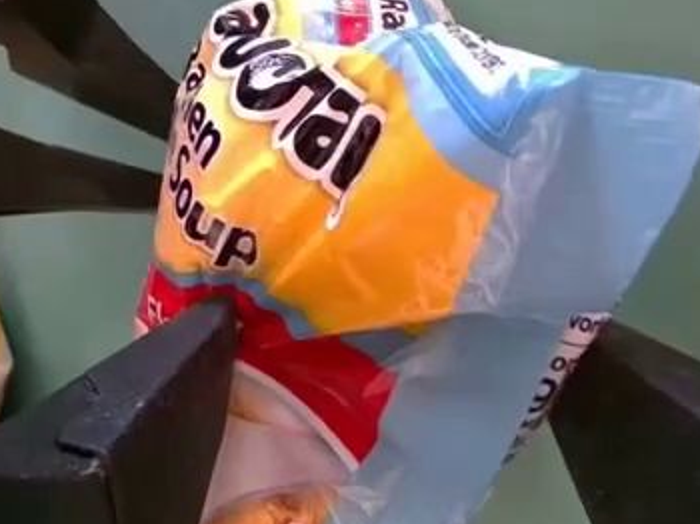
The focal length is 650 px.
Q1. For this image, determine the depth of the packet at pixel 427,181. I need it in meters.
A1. 0.086 m.

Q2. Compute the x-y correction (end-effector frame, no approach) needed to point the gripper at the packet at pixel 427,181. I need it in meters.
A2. Right by 0.001 m / up by 0.031 m.

